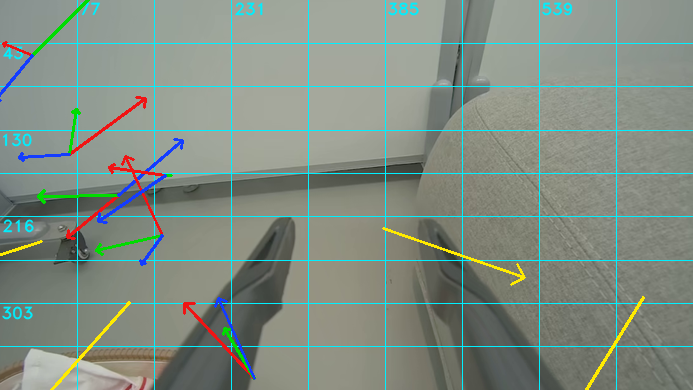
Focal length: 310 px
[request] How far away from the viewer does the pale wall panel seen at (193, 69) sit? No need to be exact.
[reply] 557 mm
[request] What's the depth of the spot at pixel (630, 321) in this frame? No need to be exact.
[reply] 136 mm
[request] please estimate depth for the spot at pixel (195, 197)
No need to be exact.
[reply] 769 mm
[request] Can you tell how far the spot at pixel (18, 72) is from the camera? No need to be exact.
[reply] 537 mm
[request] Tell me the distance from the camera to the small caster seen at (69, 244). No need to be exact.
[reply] 610 mm
